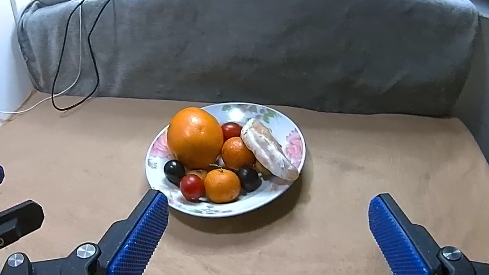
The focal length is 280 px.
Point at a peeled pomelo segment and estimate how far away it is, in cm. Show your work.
Position in the image: (256, 135)
Edges: (257, 160), (279, 144)
Span in the image = √((279 − 257)² + (160 − 144)²) = 27 px
True span ≈ 2.5 cm
Distance from the camera = focal length × true span / span in the image = 280 × 2.5 / 27 = 25.9 cm
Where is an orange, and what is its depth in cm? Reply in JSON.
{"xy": [193, 135], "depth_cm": 27.7}
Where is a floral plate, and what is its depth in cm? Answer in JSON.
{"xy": [288, 135], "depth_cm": 31.8}
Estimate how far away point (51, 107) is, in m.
0.432
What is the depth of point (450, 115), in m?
0.361
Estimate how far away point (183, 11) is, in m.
0.340
